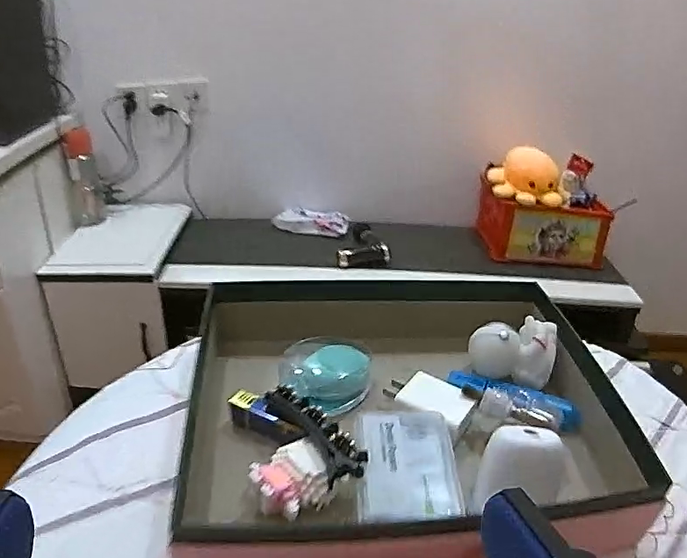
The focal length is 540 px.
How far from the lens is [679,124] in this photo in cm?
138.4

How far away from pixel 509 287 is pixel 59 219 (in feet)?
3.819

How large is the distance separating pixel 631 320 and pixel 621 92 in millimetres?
642

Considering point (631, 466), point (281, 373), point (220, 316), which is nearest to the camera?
point (631, 466)

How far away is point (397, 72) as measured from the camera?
132.7 cm

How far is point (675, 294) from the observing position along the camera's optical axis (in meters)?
1.655

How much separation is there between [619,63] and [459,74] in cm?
49.4

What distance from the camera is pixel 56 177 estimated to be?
1.211m

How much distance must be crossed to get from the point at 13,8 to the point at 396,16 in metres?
0.928

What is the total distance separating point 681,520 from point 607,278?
1.126 metres

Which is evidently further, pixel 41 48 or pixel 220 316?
pixel 41 48

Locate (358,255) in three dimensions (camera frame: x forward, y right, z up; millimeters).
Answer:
(1238, 36, 54)

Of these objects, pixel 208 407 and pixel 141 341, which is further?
pixel 141 341

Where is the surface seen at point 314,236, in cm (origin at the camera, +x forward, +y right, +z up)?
(138.6, -7.2, 10.8)

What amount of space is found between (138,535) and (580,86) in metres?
1.502

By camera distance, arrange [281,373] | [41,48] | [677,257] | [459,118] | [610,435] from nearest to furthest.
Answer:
[610,435] < [281,373] < [41,48] < [459,118] < [677,257]

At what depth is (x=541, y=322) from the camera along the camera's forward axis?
1.321ft

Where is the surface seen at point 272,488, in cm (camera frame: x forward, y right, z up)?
(28.0, -3.7, -11.5)

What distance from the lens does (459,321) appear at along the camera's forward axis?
1.487 ft

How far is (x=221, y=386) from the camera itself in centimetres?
39.2

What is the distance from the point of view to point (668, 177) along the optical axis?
1.464 m

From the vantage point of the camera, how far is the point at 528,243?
51.92 inches

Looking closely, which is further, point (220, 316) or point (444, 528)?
point (220, 316)
